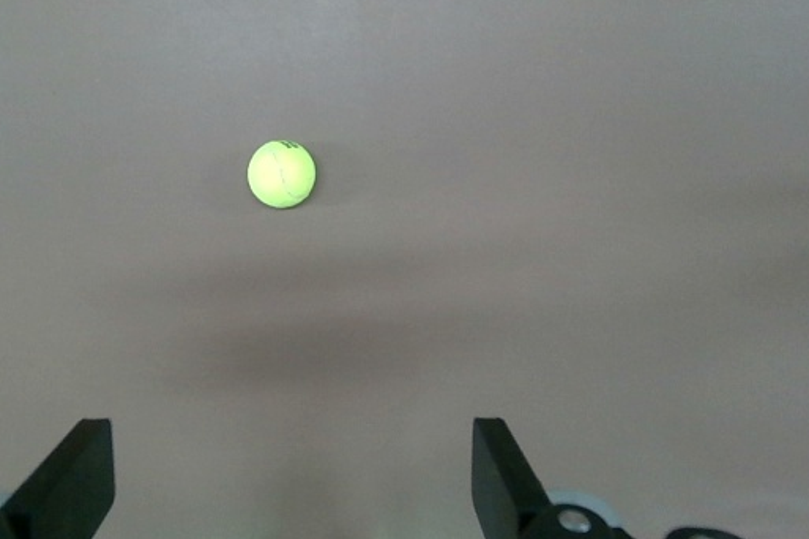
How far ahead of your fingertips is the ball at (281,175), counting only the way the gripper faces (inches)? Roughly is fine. Looks like 17 in.
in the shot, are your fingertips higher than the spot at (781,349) No.
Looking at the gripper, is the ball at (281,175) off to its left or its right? Left for the ball at (281,175).
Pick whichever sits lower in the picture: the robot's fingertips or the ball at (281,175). In the picture, the robot's fingertips appear lower than the ball at (281,175).
